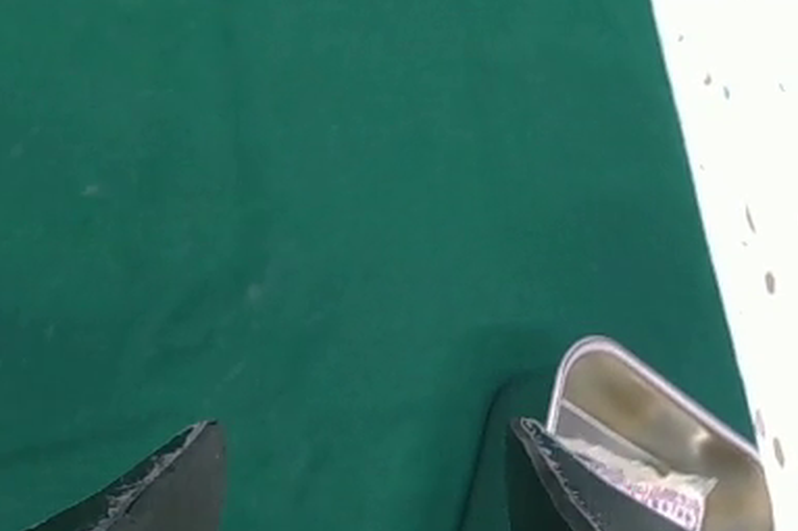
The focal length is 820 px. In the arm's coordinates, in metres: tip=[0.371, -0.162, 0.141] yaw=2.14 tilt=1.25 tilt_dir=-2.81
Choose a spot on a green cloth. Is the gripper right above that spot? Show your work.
Green cloth: pixel (246, 109)
Spot straight below the gripper: (134, 490)
Error right in the picture ≈ 0.026 m
Error up in the picture ≈ 0.141 m
Picture right, in the arm's axes = (cos(yaw), sin(yaw)) = (cos(2.14), sin(2.14)) = (-0.539, 0.842)
Picture up, in the arm's axes = (-sin(yaw), cos(yaw)) = (-0.842, -0.539)
Move = error right * picture right + error up * picture up = 0.026 * (-0.539, 0.842) + 0.141 * (-0.842, -0.539) = (-0.133, -0.054) m
Goal = tip + move = (0.371, -0.162) + (-0.133, -0.054) = (0.238, -0.216) m
Length of the move = sqrt((-0.133)^2 + (-0.054)^2) = 0.144 m
Lined up (within 0.02 m)? 0.144 >= 0.02, so no
